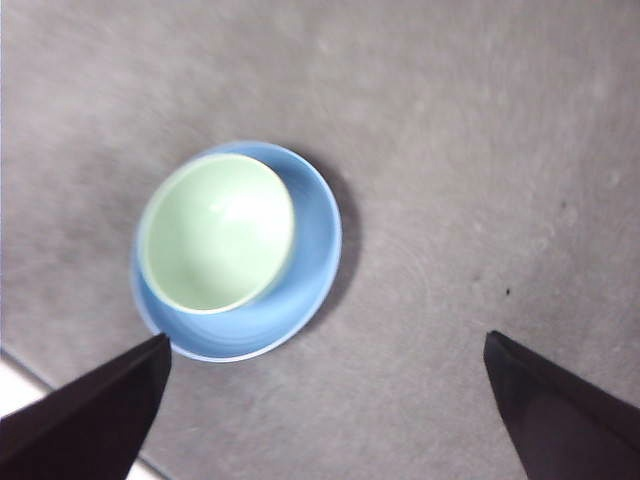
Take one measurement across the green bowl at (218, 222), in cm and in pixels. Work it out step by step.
Physical size ≈ 13.3 cm
Edges: (209, 313), (223, 154)
Size in the image = √((223 − 209)² + (313 − 154)²) = 160 px
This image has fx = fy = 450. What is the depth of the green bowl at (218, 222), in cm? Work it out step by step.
Distance = focal length × physical size ÷ size in the image = 450 × 13.3 ÷ 160 = 37.4 cm
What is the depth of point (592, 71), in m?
0.38
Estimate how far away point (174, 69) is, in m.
0.52
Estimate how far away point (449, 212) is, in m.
0.38
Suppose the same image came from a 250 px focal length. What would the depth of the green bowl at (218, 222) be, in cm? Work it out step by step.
Distance = focal length × physical size ÷ size in the image = 250 × 13.3 ÷ 160 = 20.8 cm
